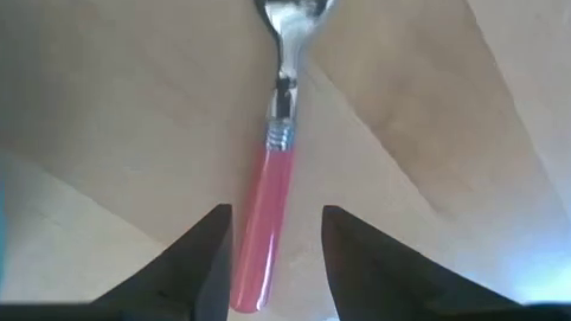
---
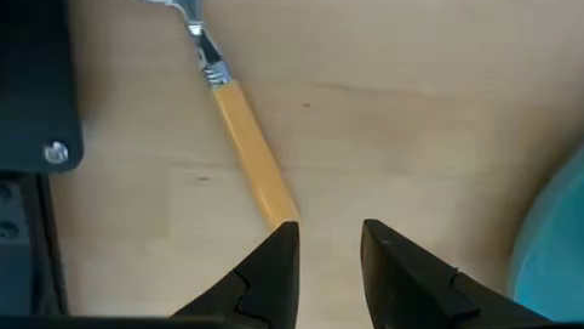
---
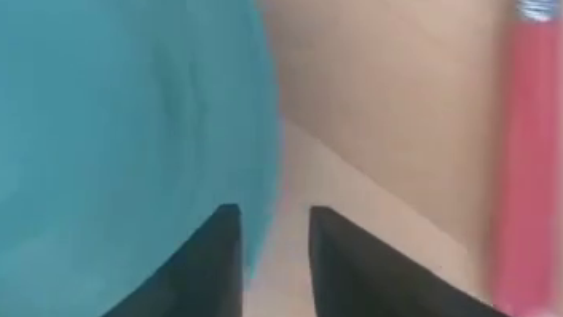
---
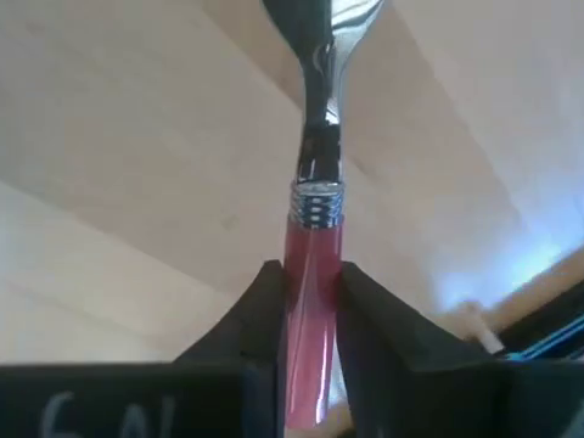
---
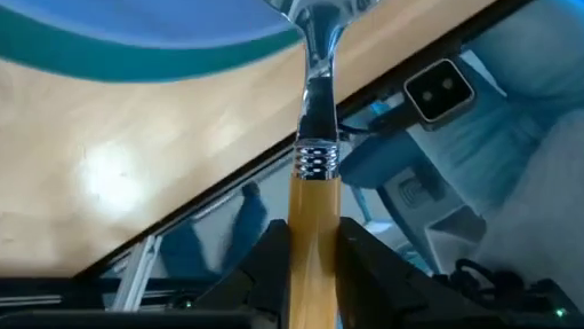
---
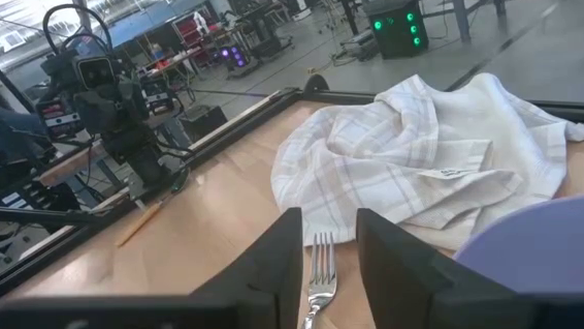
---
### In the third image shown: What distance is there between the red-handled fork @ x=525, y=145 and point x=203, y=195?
4.1 inches.

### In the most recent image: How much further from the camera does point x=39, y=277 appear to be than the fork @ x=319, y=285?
12.7 inches.

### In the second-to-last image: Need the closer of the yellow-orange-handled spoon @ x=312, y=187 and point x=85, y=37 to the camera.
The yellow-orange-handled spoon @ x=312, y=187.

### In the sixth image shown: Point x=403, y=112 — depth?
16.4 inches.

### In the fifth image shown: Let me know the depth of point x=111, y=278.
16.8 inches.

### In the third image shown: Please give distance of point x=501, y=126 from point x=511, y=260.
1.7 inches.

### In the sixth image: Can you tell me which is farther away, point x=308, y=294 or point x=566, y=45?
Point x=566, y=45.

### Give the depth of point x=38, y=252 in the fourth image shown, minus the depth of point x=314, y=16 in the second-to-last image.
2.5 inches.

